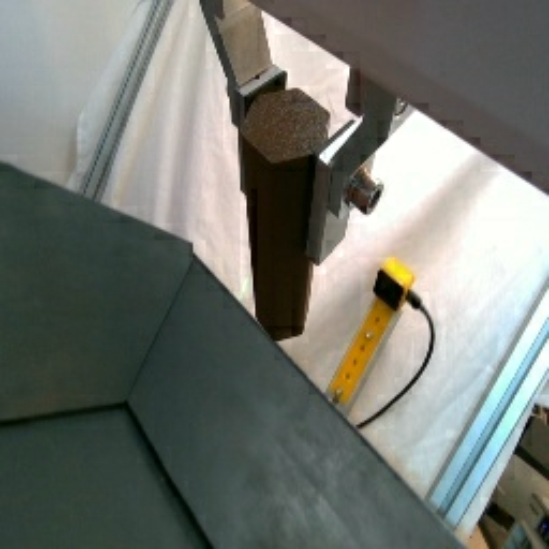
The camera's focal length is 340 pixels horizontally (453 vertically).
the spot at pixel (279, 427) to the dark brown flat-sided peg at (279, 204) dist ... 361 millimetres
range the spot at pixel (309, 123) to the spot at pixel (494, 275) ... 470 millimetres
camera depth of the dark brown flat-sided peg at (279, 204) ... 124 millimetres
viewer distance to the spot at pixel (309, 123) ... 122 millimetres
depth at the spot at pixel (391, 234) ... 551 millimetres
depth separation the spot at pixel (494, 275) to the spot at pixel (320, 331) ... 109 millimetres
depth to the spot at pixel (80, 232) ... 424 millimetres
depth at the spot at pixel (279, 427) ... 442 millimetres
